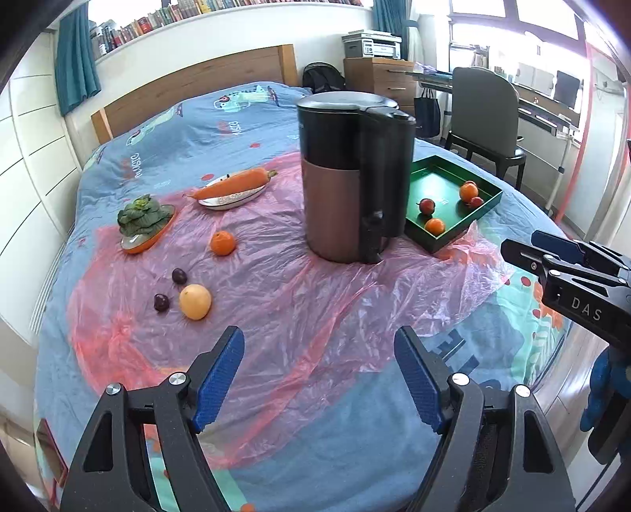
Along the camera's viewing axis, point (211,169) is 69 cm out.
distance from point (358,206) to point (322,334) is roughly 17 cm
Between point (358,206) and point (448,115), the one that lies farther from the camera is point (448,115).
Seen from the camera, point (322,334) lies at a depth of 28 cm.
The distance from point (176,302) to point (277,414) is 24 cm.
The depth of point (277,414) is 22 cm.
